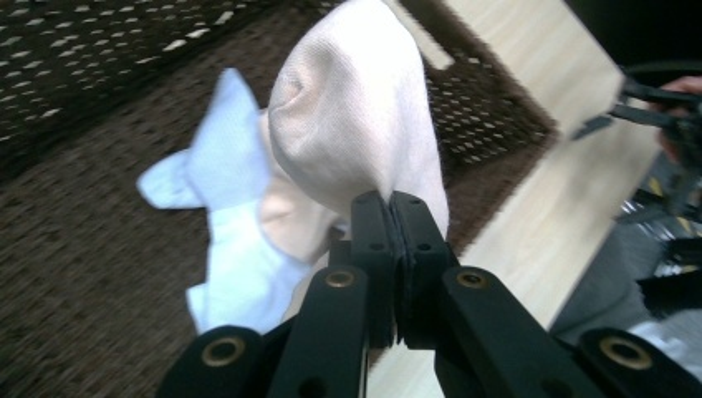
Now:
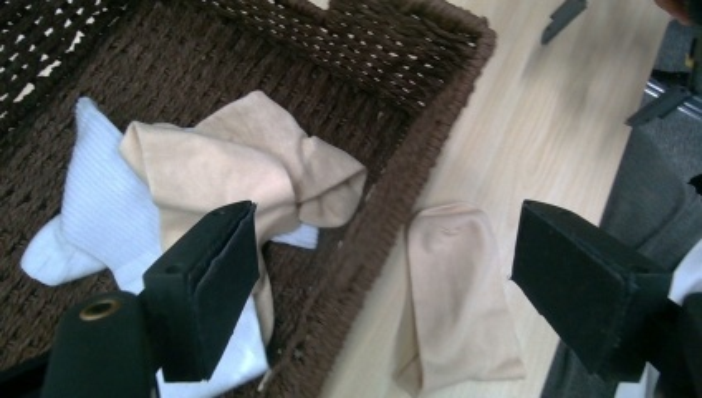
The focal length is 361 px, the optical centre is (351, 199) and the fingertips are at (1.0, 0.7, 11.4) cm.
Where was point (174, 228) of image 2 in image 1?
[276, 193]
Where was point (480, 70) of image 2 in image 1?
[543, 155]
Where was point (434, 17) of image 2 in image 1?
[523, 108]
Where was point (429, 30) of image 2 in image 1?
[514, 114]
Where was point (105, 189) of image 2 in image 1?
[229, 146]
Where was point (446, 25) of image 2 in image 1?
[529, 116]
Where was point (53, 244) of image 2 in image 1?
[168, 175]
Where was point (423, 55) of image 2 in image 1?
[500, 127]
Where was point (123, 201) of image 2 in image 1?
[238, 160]
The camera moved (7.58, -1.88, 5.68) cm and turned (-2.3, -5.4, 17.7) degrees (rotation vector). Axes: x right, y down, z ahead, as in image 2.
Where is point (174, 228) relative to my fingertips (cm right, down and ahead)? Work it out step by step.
Match in image 1: (276, 193)
Lens distortion: small
Without the rotation = (276, 193) rotated by (2.3, 5.4, -17.7) degrees = (310, 197)
Shift in x = 310 − 174 = 136 px
Pixels from centre = 310 − 351 = -41 px
Depth = (focal length × move right − pixels from centre × move ahead) / shift = (361 × 7.58 − (-41) × 5.68) / 136 = (2736.38 − (-232.88)) / 136 = 2969.26 / 136 = 21.8 cm
Right of the camera = (x − centre x) × depth / focal length = (174 − 351) × 21.8 / 361 = -10.7 cm
Down from the camera = (y − centre y) × depth / focal length = (228 − 199) × 21.8 / 361 = 1.8 cm
From the fingertips = (right, down, depth) − fingertips = (-10.7, 1.8, 21.8) − (1.0, 0.7, 11.4) = (-11.7, 1.1, 10.4) cm
If I closed now, would that point be between the fingertips? no
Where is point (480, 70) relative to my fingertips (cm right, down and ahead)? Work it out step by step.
Match in image 1: (543, 155)
Lens distortion: small
Without the rotation = (543, 155) rotated by (2.3, 5.4, -17.7) degrees = (564, 72)
Shift in x = 564 − 480 = 84 px
Pixels from centre = 564 − 351 = 213 px
Depth = (focal length × move right − pixels from centre × move ahead) / shift = (361 × 7.58 − 213 × 5.68) / 84 = (2736.38 − 1209.84) / 84 = 1526.54 / 84 = 18.2 cm
Right of the camera = (x − centre x) × depth / focal length = (480 − 351) × 18.2 / 361 = 6.5 cm
Down from the camera = (y − centre y) × depth / focal length = (70 − 199) × 18.2 / 361 = -6.5 cm
From the fingertips = (right, down, depth) − fingertips = (6.5, -6.5, 18.2) − (1.0, 0.7, 11.4) = (5.5, -7.2, 6.8) cm
If I closed now, would that point be between the fingertips? no
